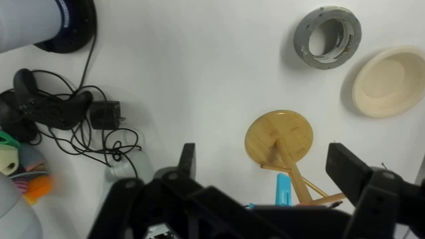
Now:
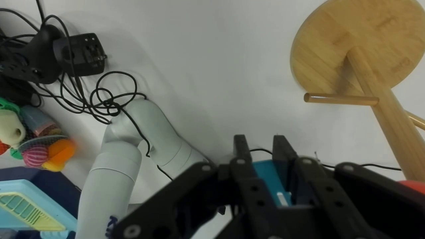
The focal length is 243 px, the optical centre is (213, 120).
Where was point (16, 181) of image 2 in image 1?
out of view
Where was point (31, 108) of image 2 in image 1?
[27, 145]
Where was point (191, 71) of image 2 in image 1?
[181, 136]
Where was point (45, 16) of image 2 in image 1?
[85, 84]
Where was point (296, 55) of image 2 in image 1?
[249, 137]
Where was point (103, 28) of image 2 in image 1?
[127, 99]
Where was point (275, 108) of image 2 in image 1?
[231, 167]
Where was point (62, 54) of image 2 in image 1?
[95, 113]
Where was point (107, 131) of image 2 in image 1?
[107, 173]
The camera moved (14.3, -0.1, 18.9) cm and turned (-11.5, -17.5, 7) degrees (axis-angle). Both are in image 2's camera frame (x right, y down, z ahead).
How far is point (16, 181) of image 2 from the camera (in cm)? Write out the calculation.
Match in image 1: out of view, so can't triangulate
Estimated depth: about 61.1 cm
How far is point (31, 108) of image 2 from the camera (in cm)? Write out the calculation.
Match in image 1: (27, 145)
Lens distortion: small
With the camera's turn undone = (27, 145) rotated by (11.5, 17.5, -7) degrees = (127, 111)
Parallax in x = 127 - 31 = 96 px
Pixels from centre = 127 - 213 = -86 px
Depth = (focal length * move right - pixels from centre * move ahead) / parallax = (243 * 14.3 - (-86) * 18.9) / 96 = (3474.9 - (-1625.4)) / 96 = 5100.3 / 96 = 53.1 cm
